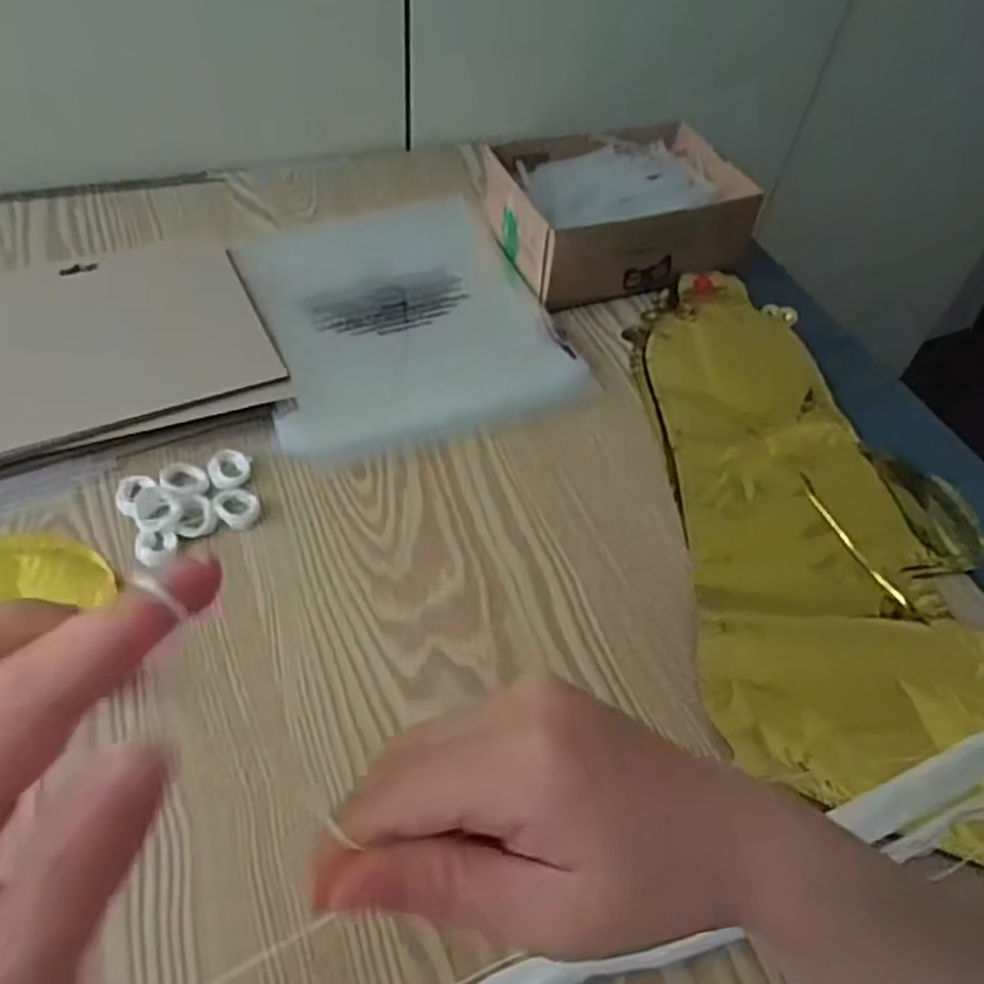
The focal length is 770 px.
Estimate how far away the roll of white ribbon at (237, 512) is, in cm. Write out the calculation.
Opposite edges: (213, 507), (262, 507)
Real size ≈ 2.8 cm
Size in pixels = 262 - 213 = 49 px
Distance = focal length × real size / size in pixels = 770 × 2.8 / 49 = 44.0 cm
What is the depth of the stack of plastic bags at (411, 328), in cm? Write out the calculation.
Opposite edges: (276, 438), (584, 361)
Real size ≈ 23.0 cm
Size in pixels = √((584 - 276)² + (438 - 361)²) = 317 px
Distance = focal length × real size / size in pixels = 770 × 23.0 / 317 = 55.9 cm
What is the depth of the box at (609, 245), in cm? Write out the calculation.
Opposite edges: (492, 231), (763, 193)
Real size ≈ 21.7 cm
Size in pixels = √((763 - 492)² + (231 - 193)²) = 274 px
Distance = focal length × real size / size in pixels = 770 × 21.7 / 274 = 61.0 cm
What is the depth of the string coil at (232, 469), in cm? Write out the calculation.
Opposite edges: (206, 467), (252, 467)
Real size ≈ 2.7 cm
Size in pixels = 252 - 206 = 46 px
Distance = focal length × real size / size in pixels = 770 × 2.7 / 46 = 45.2 cm
